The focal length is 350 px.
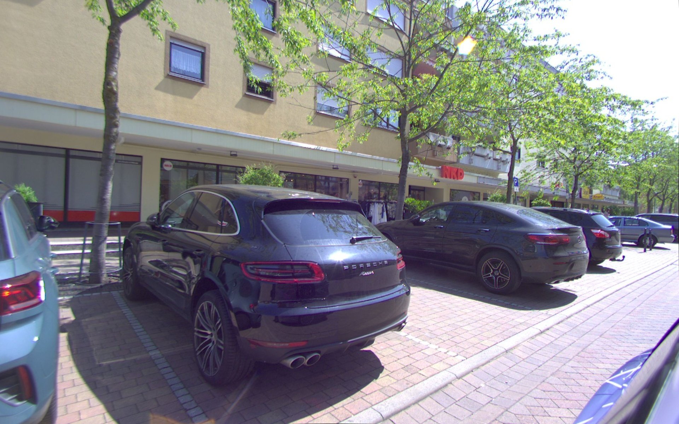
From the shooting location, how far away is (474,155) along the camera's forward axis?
74.3 ft

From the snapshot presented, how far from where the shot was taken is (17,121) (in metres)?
8.41

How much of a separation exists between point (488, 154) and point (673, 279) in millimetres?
16050

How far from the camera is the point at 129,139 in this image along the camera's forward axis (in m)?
10.6

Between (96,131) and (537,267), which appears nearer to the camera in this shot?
(537,267)

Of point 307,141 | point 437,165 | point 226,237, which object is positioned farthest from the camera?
point 437,165

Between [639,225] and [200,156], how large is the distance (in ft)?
66.5

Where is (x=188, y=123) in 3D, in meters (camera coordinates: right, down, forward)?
(-5.07, -2.82, 12.18)

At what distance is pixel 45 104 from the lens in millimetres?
8155

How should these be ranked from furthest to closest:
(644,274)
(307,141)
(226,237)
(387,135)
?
(387,135) > (307,141) > (644,274) > (226,237)

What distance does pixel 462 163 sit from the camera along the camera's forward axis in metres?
23.0

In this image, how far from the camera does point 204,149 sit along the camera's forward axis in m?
11.8

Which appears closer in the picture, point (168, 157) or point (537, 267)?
point (537, 267)

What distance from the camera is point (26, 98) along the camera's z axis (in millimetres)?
7907

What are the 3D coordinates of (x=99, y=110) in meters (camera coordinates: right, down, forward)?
(-5.91, -2.36, 8.81)

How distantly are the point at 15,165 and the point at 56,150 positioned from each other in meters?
1.00

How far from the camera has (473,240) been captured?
6580mm

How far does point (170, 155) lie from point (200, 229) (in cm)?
956

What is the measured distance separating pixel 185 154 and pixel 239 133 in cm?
218

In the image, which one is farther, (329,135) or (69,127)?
(329,135)

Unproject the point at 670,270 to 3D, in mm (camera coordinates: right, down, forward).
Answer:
(9758, 1753, 10208)

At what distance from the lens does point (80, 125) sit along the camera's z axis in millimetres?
8546

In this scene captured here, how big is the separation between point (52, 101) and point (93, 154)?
104 inches
